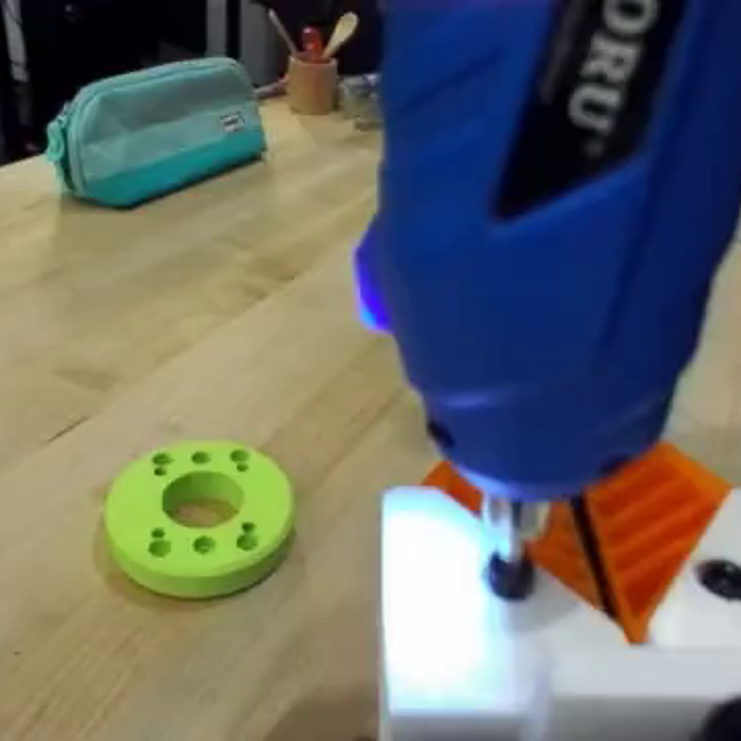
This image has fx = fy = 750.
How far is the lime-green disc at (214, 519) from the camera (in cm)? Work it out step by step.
Actual size: about 8.4 cm
Endpoints: (103, 519), (293, 519)
Size in the image = 293 - 103 = 190 px
Depth = focal length * actual size / size in the image = 750 * 8.4 / 190 = 33.2 cm
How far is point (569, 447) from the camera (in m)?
0.09
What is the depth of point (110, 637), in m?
0.31
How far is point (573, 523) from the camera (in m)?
0.12
